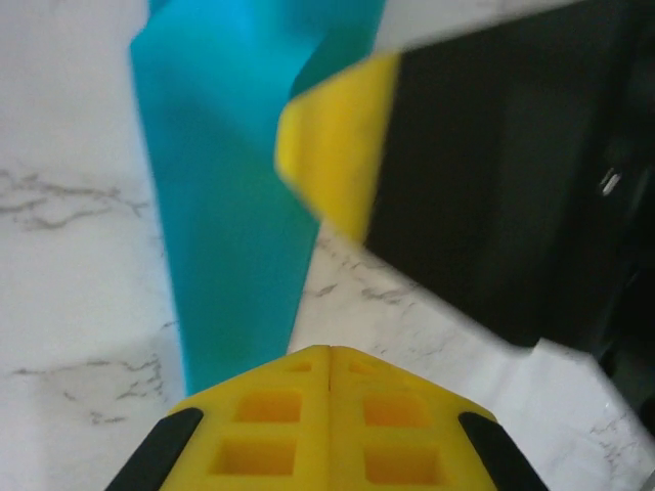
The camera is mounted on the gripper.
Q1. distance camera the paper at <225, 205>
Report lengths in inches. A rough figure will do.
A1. 4in from the camera.

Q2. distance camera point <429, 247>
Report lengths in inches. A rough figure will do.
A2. 3in from the camera.

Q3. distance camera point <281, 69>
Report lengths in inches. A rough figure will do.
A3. 4in from the camera.

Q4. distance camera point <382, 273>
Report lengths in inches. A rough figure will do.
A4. 5in from the camera.

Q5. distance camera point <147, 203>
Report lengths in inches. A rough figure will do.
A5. 3in from the camera.

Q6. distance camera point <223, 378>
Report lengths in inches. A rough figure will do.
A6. 4in from the camera.

